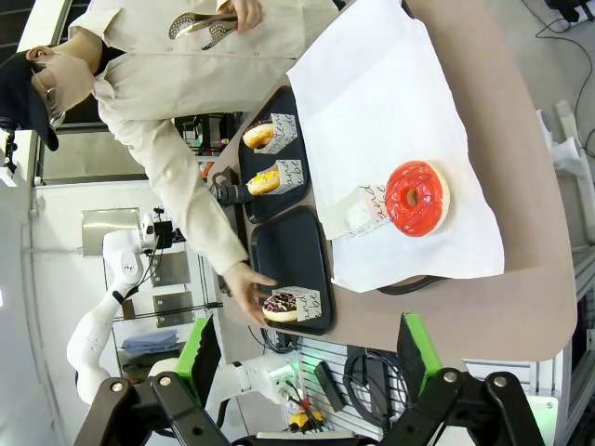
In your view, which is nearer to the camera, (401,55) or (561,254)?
(561,254)

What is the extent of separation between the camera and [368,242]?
1.616 ft

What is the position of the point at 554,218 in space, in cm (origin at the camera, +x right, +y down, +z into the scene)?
(26.0, -1.1, 27.2)

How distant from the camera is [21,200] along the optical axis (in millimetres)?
3487

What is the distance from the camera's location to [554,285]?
274 millimetres

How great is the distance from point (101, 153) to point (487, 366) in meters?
5.307

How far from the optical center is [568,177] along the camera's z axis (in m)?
0.632

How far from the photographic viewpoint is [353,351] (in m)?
0.792

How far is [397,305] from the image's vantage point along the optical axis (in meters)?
0.482

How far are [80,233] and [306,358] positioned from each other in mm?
4343

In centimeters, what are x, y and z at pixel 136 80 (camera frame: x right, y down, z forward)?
(-36.0, -33.2, 63.8)

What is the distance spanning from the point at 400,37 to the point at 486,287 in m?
0.339

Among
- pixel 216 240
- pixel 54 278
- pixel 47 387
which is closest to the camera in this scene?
pixel 216 240

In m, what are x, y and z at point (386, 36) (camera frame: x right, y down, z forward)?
(0.124, -0.272, 0.410)

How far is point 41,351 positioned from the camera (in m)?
3.309

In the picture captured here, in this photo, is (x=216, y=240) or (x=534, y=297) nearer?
(x=534, y=297)

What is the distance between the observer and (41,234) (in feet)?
12.456

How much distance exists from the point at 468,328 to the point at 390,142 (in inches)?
10.39

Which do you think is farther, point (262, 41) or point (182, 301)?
point (182, 301)

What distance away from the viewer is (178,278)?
4.556m

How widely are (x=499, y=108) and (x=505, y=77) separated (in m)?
0.037

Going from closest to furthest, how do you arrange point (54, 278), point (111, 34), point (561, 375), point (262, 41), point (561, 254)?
point (561, 254)
point (561, 375)
point (111, 34)
point (262, 41)
point (54, 278)

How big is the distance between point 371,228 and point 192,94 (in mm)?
534
